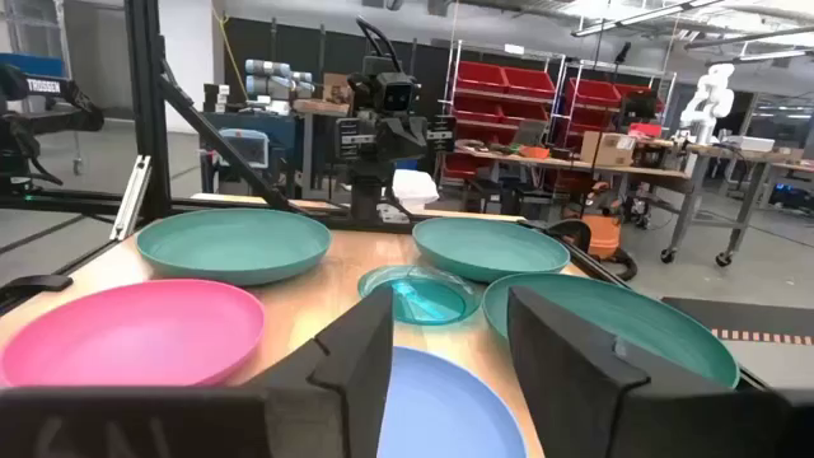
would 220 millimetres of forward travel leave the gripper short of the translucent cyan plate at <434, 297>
yes

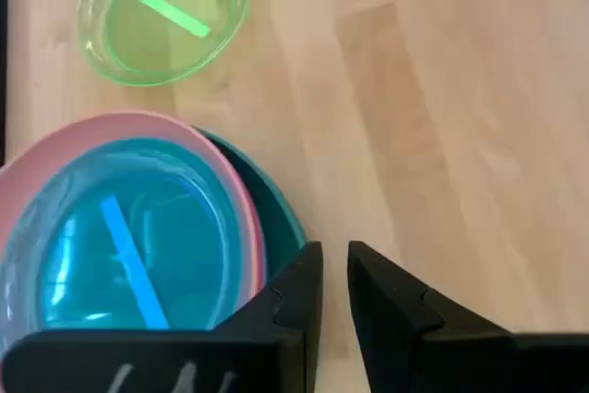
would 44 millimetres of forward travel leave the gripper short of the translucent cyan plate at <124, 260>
yes

